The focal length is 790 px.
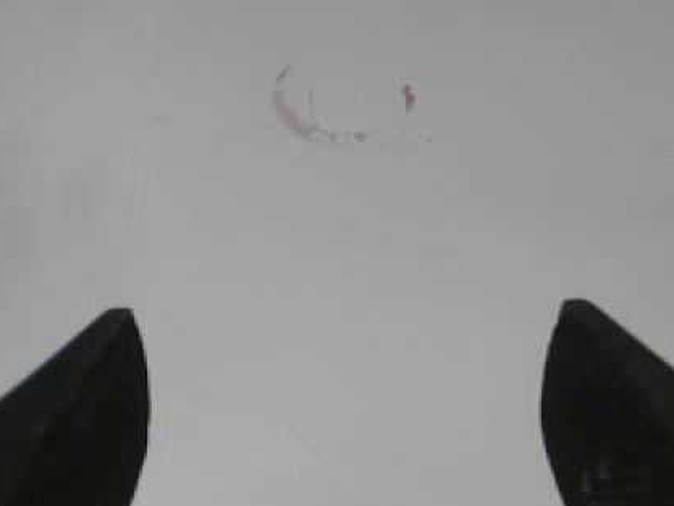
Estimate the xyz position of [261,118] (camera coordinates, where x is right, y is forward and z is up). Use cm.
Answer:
(-4.3, 44.5, 7.6)

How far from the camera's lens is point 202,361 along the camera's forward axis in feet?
1.185

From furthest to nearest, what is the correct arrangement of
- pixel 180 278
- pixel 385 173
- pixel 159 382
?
pixel 385 173, pixel 180 278, pixel 159 382

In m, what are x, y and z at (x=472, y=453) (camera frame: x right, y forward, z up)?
(0.056, 0.332, -0.082)

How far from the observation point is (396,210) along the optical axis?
1.324 feet

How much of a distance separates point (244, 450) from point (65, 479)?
0.252 m

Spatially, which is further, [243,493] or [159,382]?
[159,382]

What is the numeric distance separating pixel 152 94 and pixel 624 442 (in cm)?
40.7

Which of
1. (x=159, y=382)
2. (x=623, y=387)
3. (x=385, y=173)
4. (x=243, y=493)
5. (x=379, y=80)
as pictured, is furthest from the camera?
(x=379, y=80)

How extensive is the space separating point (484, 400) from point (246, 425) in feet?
0.335

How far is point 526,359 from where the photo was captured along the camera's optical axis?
0.355m

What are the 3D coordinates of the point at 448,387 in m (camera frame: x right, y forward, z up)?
(0.049, 0.349, -0.058)

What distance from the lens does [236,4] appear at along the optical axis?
503 mm

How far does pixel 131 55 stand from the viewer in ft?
1.568

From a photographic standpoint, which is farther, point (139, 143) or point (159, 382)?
point (139, 143)

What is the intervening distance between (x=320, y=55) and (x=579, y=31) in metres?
0.159

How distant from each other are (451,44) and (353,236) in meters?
0.155

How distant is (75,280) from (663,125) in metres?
0.319

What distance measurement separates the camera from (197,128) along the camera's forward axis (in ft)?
1.448

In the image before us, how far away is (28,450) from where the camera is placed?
0.083 meters

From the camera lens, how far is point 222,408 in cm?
34.8

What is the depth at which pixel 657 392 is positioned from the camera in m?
0.092

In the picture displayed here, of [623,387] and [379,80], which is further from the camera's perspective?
[379,80]
